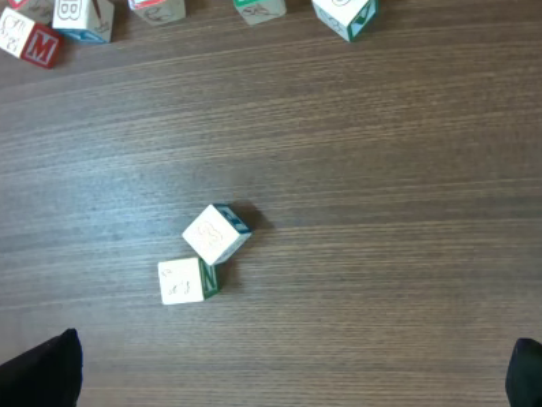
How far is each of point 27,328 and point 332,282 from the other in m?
0.25

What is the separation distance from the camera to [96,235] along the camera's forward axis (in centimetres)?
35.4

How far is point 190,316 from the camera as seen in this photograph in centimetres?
33.3

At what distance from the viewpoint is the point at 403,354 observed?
11.59 inches

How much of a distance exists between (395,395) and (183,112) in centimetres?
25.1

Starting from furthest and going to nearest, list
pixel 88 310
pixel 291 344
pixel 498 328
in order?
pixel 88 310 > pixel 291 344 > pixel 498 328

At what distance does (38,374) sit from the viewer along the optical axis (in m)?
0.08

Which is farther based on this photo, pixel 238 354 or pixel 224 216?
pixel 238 354

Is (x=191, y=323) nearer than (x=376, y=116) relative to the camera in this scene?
No

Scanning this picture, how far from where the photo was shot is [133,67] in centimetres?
34.8

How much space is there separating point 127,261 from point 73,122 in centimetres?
12.0

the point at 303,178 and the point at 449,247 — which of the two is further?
the point at 303,178

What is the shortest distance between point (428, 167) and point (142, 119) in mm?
214

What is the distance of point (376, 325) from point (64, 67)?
31.2 cm

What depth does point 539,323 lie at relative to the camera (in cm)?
27.3

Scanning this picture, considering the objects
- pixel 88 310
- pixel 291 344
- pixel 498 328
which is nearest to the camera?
pixel 498 328

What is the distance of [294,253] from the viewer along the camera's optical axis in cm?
31.4

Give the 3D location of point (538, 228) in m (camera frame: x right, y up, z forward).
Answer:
(0.172, -0.016, 0.274)

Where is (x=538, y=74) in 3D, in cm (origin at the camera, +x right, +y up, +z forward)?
(17.3, 8.4, 27.5)

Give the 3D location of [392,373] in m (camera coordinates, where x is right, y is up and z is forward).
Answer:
(0.082, -0.115, 0.296)

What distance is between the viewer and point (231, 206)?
1.069ft

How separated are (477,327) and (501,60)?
0.576 ft

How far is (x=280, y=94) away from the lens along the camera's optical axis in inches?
12.51
